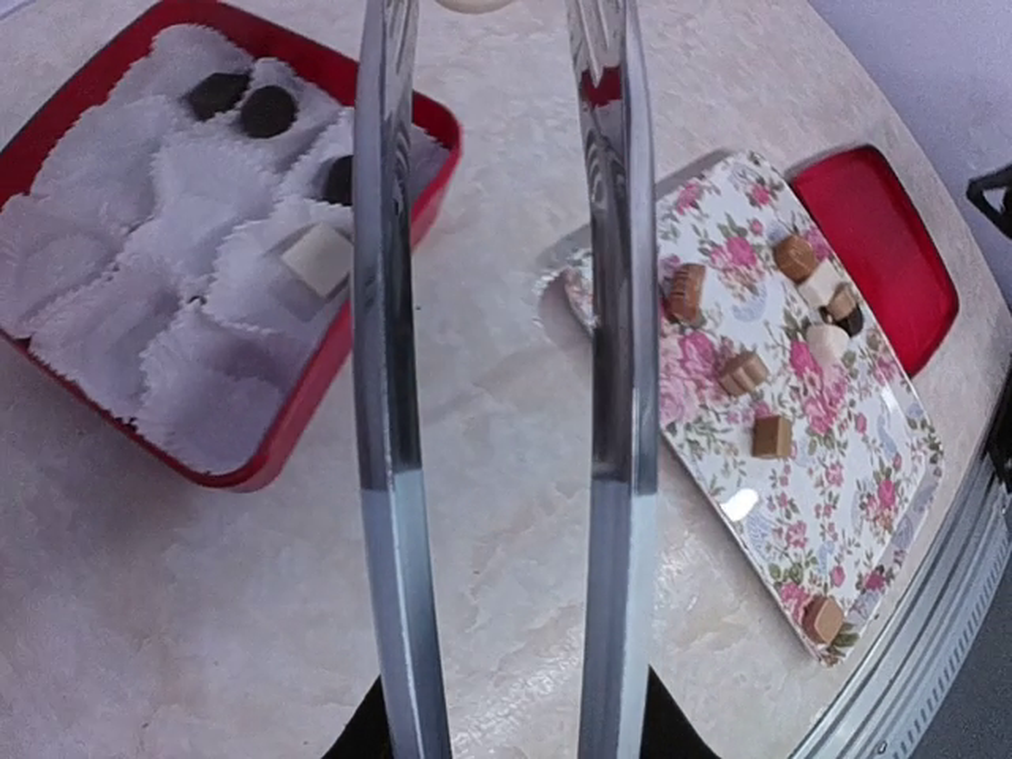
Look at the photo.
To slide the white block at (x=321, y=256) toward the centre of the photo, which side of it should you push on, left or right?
Left
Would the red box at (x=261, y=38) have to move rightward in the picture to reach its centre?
Yes
